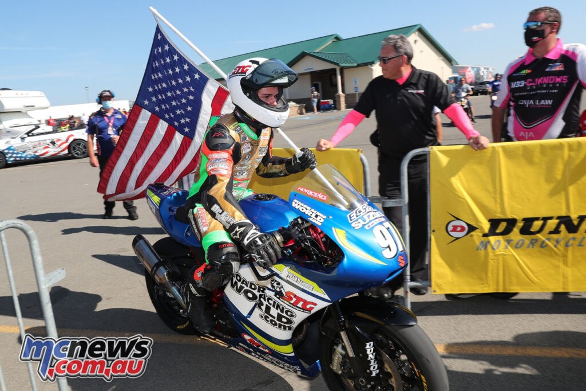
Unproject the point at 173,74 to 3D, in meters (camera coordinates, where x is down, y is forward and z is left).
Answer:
(-1.32, 5.00, 1.31)

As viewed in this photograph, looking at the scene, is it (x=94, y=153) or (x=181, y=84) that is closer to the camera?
(x=181, y=84)

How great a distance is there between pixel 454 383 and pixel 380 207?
3550 millimetres

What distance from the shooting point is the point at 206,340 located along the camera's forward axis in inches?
154

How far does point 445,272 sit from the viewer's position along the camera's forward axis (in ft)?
12.7

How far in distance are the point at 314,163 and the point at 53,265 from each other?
447 centimetres

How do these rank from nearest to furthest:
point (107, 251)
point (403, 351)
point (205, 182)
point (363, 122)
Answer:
point (403, 351) → point (205, 182) → point (107, 251) → point (363, 122)

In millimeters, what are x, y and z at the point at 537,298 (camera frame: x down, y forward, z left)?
(943, 4180, -2228)

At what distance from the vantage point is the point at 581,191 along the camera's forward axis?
137 inches

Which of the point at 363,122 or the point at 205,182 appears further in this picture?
the point at 363,122

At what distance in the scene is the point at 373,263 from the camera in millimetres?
2350

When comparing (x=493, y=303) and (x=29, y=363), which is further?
(x=493, y=303)

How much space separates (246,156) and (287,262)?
999 millimetres

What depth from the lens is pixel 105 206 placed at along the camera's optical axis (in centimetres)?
848

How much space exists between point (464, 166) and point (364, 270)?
69.0 inches

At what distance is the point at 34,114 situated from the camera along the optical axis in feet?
82.8

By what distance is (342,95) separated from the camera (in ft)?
138

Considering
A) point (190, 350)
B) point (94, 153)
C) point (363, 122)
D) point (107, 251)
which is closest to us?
point (190, 350)

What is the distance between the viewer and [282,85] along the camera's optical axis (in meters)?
3.02

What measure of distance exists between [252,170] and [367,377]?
1.69m

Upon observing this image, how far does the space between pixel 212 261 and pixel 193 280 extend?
1.49 ft

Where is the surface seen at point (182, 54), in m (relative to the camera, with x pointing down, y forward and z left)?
(-1.49, 4.87, 1.18)

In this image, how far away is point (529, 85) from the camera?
409cm
